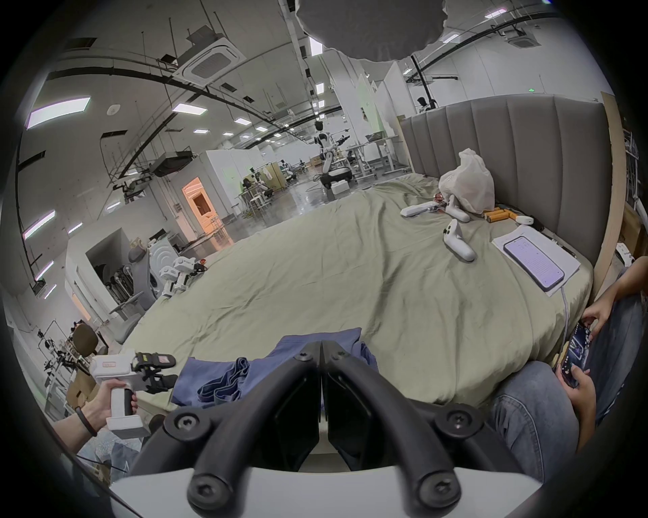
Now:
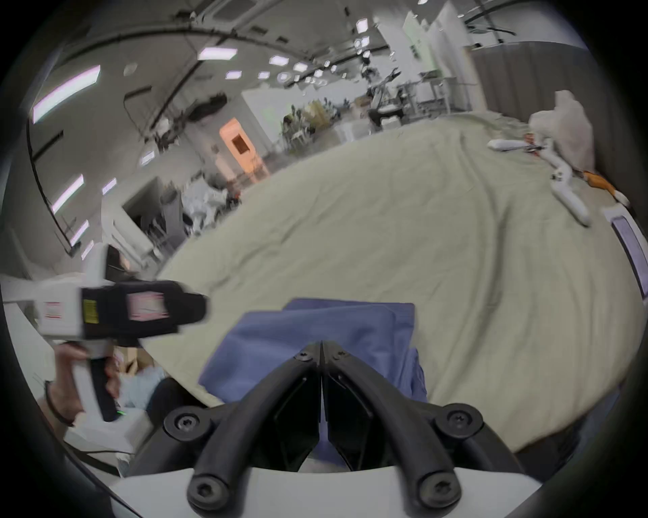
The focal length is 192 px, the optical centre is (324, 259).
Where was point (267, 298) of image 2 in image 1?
[239, 345]
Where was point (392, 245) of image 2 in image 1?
[317, 304]
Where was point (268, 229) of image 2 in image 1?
[235, 296]
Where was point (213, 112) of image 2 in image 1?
[179, 169]
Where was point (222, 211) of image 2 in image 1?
[191, 277]
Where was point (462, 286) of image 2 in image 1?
[356, 324]
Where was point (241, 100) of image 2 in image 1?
[205, 159]
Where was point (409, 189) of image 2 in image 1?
[333, 263]
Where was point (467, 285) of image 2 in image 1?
[359, 323]
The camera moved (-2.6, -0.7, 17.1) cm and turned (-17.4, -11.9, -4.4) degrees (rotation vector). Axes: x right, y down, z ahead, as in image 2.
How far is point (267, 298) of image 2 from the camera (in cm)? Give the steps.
In image 1: (239, 345)
Lens distortion: too large to triangulate
Estimated depth ≈ 30.6 cm
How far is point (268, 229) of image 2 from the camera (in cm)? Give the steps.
In image 1: (235, 296)
Lens distortion: too large to triangulate
Estimated depth ≈ 50.3 cm
